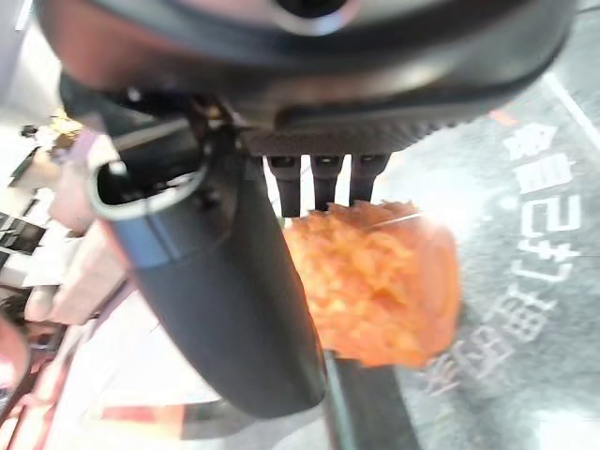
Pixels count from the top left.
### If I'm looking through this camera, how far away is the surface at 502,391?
0.125 m

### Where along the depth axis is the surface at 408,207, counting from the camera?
0.118 m

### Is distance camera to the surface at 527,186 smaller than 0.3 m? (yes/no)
yes

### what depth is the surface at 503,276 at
0.141 m

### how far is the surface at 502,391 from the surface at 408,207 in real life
0.094 m

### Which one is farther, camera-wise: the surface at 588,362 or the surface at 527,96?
the surface at 527,96

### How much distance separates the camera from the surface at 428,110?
0.049 m

